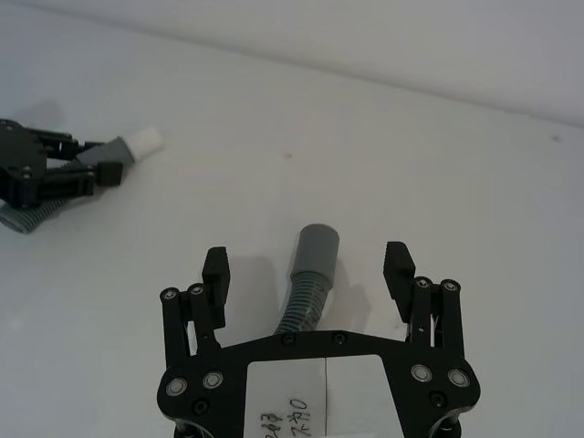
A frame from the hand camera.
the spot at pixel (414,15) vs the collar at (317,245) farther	spot at pixel (414,15)
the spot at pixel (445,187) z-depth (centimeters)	32
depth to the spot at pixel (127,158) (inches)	12
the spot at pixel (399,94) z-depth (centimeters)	40
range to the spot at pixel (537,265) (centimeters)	27
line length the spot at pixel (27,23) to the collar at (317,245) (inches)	20
